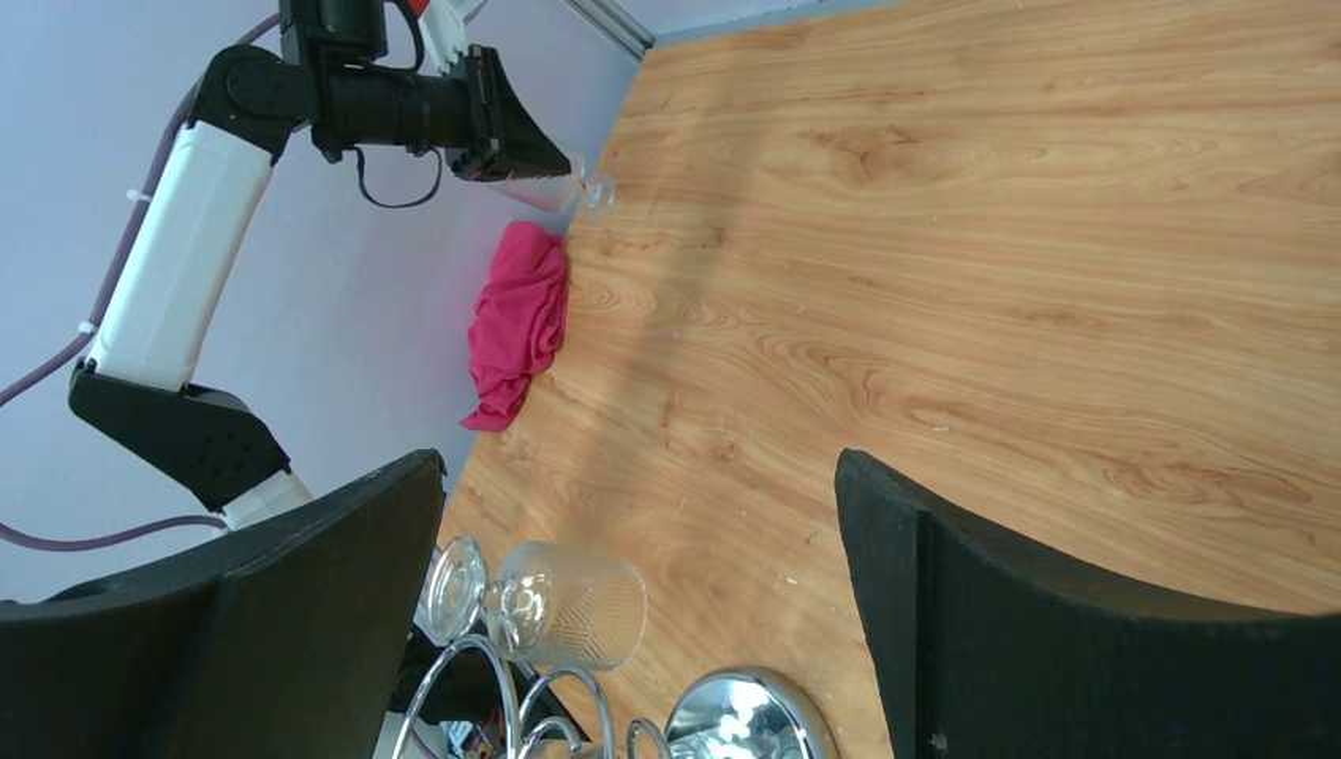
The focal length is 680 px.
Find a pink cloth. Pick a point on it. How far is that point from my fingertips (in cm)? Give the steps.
Where the fingertips would meet: pixel (636, 465), depth ≈ 14.9 cm
Pink cloth: pixel (514, 332), depth ≈ 82.2 cm
Forward = object depth - fingertip depth = 82.2 - 14.9 = 67.3 cm
Right of the fingertips ≈ -17.4 cm
Down from the fingertips ≈ -7.1 cm
Total distance = √(forward² + right² + down²) = √(67.3² + (-17.4)² + (-7.1)²) = 69.9 cm
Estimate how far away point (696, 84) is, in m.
0.789
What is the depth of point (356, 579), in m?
0.108
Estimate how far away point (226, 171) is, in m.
0.457
